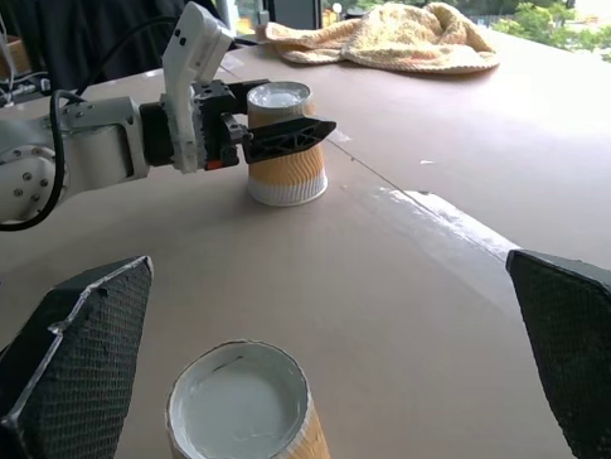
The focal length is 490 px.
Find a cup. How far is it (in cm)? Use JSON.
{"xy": [251, 454], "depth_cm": 16.4}
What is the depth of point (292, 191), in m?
0.394
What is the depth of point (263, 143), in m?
0.358
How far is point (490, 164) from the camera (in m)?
0.434
